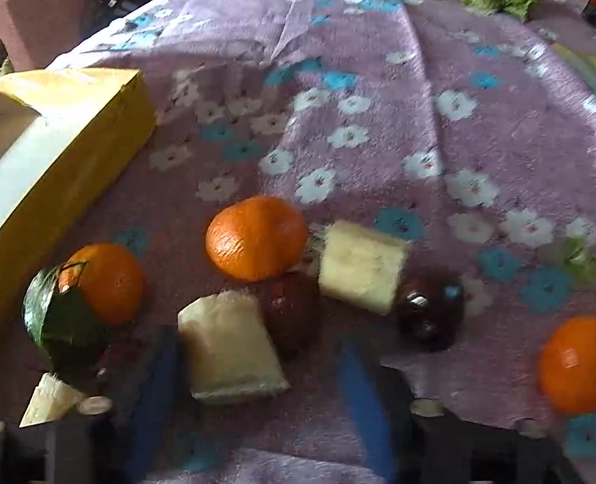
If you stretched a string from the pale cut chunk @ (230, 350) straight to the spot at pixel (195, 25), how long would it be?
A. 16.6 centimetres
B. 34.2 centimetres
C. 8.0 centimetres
B. 34.2 centimetres

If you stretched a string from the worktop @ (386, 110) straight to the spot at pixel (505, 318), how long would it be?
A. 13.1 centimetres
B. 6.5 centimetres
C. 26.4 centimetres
A. 13.1 centimetres

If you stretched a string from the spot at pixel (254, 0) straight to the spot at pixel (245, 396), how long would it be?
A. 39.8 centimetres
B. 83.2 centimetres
A. 39.8 centimetres

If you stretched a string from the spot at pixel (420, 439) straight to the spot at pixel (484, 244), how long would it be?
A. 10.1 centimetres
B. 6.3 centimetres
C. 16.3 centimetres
A. 10.1 centimetres

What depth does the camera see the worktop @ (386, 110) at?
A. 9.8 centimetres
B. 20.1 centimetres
B. 20.1 centimetres

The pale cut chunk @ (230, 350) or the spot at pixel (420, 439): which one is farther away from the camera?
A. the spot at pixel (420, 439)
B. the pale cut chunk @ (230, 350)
B. the pale cut chunk @ (230, 350)

